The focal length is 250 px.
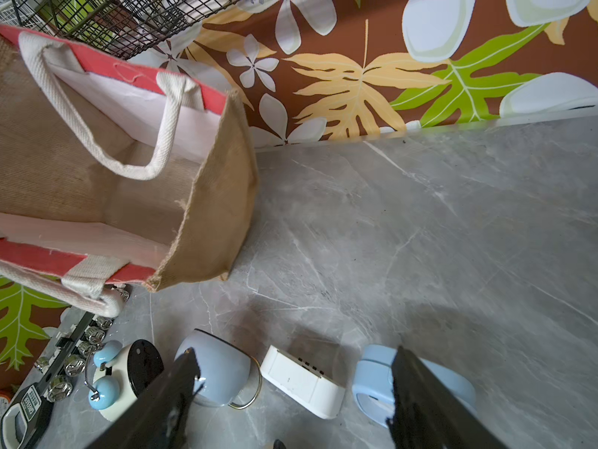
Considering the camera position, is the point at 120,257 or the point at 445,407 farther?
the point at 120,257

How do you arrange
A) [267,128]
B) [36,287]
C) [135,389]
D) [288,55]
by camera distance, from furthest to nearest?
1. [267,128]
2. [288,55]
3. [135,389]
4. [36,287]

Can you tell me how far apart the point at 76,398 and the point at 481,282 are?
660 millimetres

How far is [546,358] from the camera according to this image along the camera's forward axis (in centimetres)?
24.3

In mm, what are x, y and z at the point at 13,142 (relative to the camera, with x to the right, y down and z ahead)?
(-324, -86, 270)

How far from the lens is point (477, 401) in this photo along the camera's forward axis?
245 mm

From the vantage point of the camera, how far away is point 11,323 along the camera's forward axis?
1.749ft

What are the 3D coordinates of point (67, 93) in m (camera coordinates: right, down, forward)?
(-0.265, -0.139, 0.275)

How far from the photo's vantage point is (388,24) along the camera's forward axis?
350 mm

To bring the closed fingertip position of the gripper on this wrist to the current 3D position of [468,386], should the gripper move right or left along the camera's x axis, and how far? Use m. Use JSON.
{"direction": "right", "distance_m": 0.129}

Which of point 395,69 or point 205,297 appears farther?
point 205,297

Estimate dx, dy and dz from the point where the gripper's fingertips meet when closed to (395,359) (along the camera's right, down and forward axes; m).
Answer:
(0.039, -0.003, 0.000)

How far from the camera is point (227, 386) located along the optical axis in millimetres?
273

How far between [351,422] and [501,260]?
0.778 ft

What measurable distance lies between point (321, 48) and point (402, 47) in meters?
0.120

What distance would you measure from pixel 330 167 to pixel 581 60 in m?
0.340

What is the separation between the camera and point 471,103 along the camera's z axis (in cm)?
40.5

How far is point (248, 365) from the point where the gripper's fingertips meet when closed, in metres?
0.241

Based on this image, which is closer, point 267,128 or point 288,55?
point 288,55

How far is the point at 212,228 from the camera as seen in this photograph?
0.932 feet

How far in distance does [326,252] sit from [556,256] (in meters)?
0.256

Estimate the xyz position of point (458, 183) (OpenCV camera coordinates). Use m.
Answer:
(0.223, -0.054, 0.362)

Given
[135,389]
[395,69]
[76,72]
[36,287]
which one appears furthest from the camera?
[395,69]

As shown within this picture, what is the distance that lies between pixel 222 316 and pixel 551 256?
0.426 meters

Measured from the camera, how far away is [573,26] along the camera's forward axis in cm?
30.3

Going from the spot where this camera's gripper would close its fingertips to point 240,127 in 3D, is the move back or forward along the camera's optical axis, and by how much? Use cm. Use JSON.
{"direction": "forward", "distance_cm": 15.8}

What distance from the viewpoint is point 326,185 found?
0.455m
